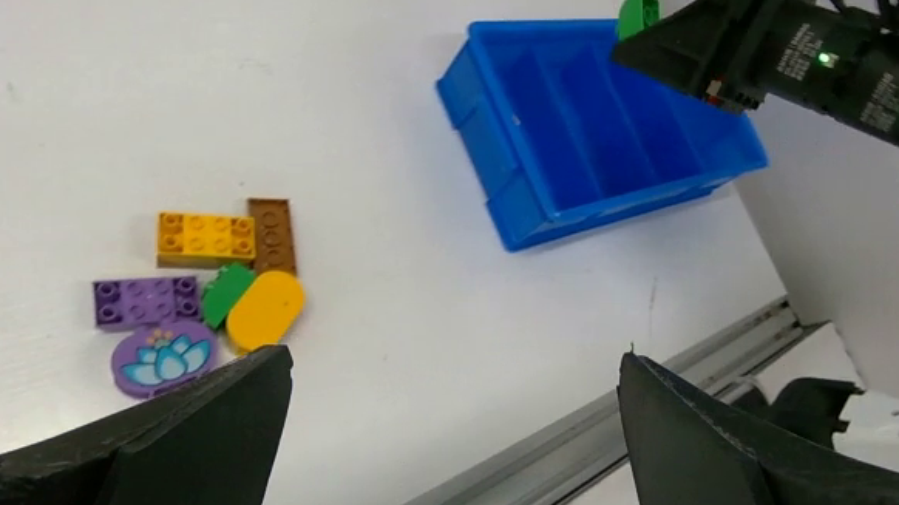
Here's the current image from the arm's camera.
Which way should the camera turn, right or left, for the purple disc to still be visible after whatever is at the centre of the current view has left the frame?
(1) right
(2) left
2
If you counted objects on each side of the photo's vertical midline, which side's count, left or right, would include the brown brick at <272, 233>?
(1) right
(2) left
2
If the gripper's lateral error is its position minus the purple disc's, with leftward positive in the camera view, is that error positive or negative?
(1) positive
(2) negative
2
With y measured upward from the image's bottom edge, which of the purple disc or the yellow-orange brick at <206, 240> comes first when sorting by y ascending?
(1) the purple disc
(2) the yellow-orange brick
1
